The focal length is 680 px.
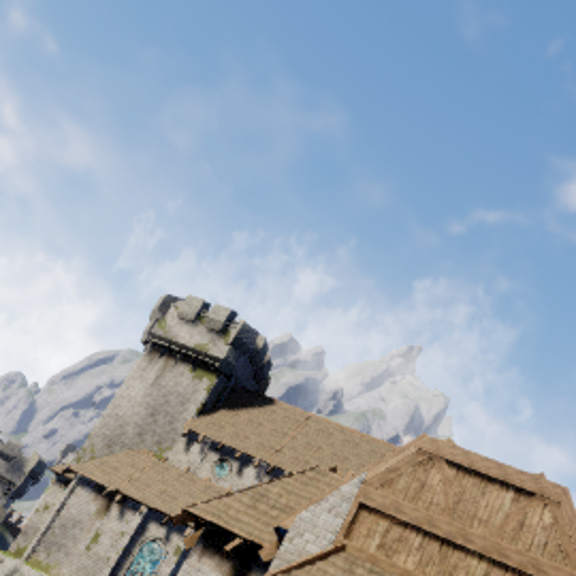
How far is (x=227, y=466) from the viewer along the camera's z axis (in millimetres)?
40398

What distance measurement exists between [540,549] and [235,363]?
32.9 metres

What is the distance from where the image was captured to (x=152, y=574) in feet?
110

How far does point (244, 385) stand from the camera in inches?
1864

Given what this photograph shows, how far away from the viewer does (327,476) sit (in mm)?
18805

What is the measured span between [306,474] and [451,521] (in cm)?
613

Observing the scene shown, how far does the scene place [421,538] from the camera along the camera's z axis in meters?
13.3

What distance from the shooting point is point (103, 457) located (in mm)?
38726

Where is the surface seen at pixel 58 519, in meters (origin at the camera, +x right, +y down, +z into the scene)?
(-12.94, 13.20, 36.03)

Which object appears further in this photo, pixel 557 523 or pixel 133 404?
pixel 133 404

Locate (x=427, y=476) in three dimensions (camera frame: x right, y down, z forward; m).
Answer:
(2.93, 4.08, 14.08)

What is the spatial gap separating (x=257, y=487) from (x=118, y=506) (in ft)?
70.3

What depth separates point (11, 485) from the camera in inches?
2375

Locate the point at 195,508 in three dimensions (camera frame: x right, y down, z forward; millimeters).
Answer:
(-2391, 5769, 16696)

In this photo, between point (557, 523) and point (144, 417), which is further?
point (144, 417)

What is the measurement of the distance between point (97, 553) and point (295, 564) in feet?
85.7

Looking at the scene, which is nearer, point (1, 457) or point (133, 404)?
point (133, 404)

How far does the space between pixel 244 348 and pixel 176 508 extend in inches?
503

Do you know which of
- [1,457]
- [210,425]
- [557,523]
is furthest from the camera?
[1,457]

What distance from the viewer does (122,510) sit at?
1416 inches

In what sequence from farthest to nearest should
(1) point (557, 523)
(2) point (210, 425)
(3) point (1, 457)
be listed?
(3) point (1, 457)
(2) point (210, 425)
(1) point (557, 523)

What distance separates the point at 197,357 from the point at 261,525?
28942 millimetres

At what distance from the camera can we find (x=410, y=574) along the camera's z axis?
1273 centimetres
